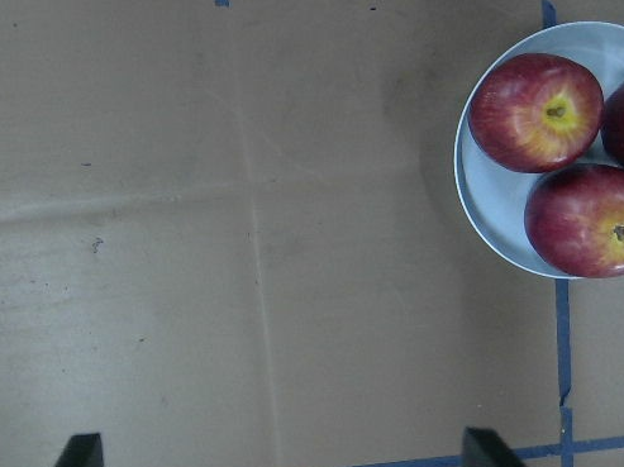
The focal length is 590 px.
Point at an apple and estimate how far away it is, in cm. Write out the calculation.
Position in the image: (534, 109)
Opposite edges: (480, 84), (593, 141)
Size in the image = √((593 − 480)² + (141 − 84)²) = 127 px
True size ≈ 7.9 cm
Distance from the camera = focal length × true size / size in the image = 590 × 7.9 / 127 = 36.7 cm
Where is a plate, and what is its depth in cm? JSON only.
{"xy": [492, 191], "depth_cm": 43.8}
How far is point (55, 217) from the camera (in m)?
0.445
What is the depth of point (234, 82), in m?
0.433
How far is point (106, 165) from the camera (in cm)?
44.0
